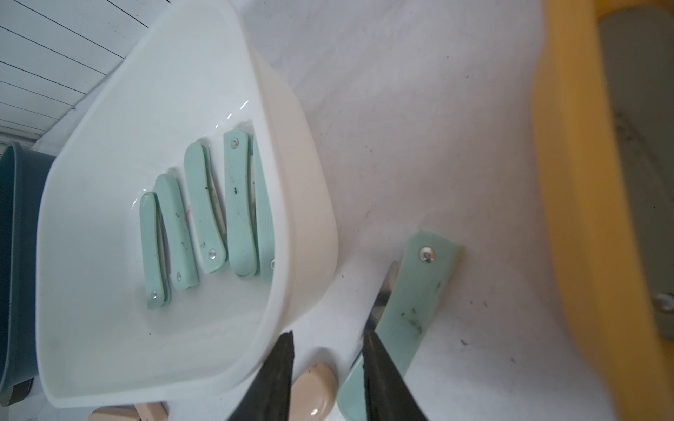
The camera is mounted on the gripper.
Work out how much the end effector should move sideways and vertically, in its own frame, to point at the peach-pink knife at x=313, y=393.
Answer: left 0.8 centimetres, then down 4.3 centimetres
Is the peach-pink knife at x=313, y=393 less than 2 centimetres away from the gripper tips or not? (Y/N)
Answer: N
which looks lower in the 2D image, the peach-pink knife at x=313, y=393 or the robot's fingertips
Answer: the peach-pink knife at x=313, y=393
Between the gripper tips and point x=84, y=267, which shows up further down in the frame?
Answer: the gripper tips
